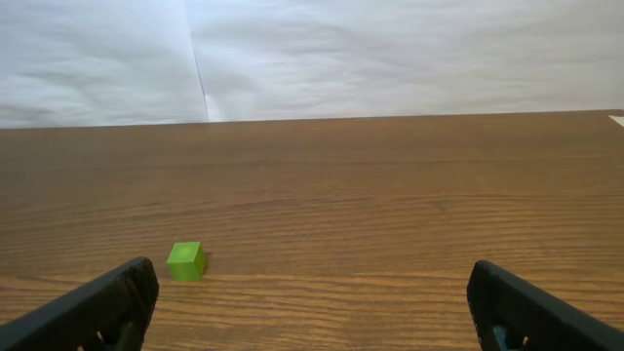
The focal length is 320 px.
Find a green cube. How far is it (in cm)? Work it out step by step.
Pixel: (187, 257)
Edge pixels: (167, 261), (206, 261)
Apparent size = 206 - 167 = 39 px
Actual size ≈ 3.7 cm
Distance = focal length * actual size / apparent size = 320 * 3.7 / 39 = 30.4 cm
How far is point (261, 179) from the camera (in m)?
0.46
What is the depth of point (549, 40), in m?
0.54
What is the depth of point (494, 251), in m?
0.33
